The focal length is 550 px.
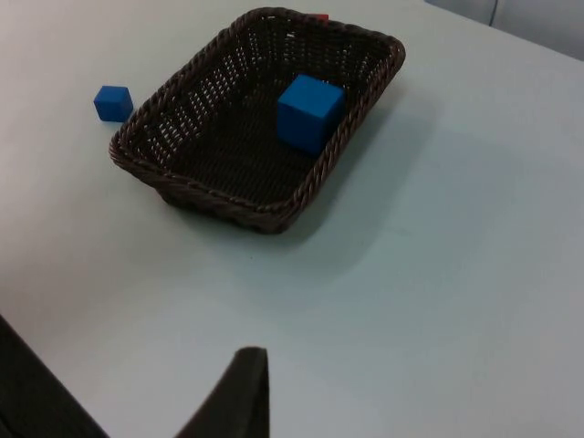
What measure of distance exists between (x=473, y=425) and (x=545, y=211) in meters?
0.23

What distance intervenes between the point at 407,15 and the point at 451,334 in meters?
0.49

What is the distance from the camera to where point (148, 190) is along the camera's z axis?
54.5 centimetres

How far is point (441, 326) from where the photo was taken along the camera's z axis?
0.44 m

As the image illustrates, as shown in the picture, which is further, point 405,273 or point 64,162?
point 64,162

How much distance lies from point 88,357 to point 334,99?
314 mm

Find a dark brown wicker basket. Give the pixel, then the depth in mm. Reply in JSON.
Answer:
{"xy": [220, 203], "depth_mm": 450}

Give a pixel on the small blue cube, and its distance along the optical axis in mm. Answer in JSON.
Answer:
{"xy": [112, 102], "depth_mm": 598}

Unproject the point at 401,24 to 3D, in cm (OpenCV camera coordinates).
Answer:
(14.5, -27.9, 74.1)

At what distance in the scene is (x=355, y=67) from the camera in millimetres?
619

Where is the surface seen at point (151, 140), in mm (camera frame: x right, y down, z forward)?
(-131, -88, 521)

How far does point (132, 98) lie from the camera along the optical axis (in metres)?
0.64

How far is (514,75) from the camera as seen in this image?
2.168 feet

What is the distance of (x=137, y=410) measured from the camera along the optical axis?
398 millimetres

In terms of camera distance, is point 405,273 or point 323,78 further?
point 323,78

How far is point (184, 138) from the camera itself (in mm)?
559

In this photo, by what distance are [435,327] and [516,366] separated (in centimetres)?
6.3

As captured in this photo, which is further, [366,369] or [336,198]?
[336,198]

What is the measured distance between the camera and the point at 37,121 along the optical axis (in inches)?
24.29

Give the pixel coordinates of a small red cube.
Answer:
[319, 16]
